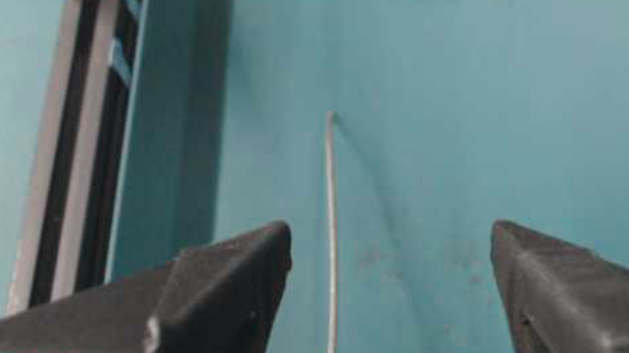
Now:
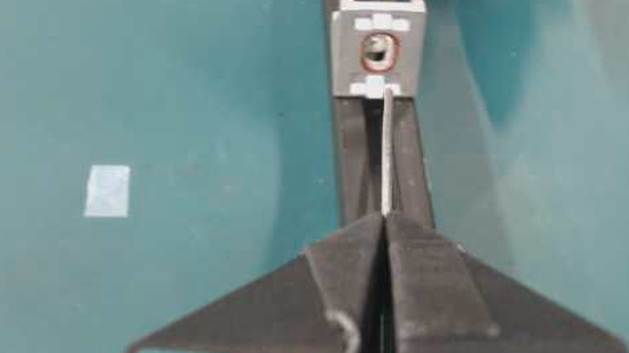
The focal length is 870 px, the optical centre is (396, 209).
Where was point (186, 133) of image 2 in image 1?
[10, 12]
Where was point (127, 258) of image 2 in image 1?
out of view
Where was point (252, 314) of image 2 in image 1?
on the gripper
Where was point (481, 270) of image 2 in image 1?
on the gripper
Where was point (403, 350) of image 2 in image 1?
on the gripper
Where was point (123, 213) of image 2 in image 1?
out of view
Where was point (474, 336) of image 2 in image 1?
on the gripper
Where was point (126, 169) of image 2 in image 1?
out of view
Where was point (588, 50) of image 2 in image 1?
out of view
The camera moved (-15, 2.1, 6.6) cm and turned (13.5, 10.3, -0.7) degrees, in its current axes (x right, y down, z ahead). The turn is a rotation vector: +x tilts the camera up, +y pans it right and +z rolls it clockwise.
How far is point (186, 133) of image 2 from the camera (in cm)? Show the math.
Same point in image 1: (10, 12)
Lens distortion: small
Without the rotation = (10, 12) rotated by (-13.5, -10.3, 0.7) degrees = (-181, 205)
Shift in x = -181 - 186 = -367 px
Pixels from centre = -181 - 396 = -577 px
Depth = (focal length · move right - pixels from centre · move ahead) / shift = (870 · (-15) - (-577) · 6.6) / (-367) = (-13050 - (-3808.2)) / (-367) = -9241.8 / (-367) = 25.2 cm
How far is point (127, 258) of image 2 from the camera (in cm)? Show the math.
Same point in image 1: out of view, so can't triangulate
Estimated depth ≈ 22.2 cm
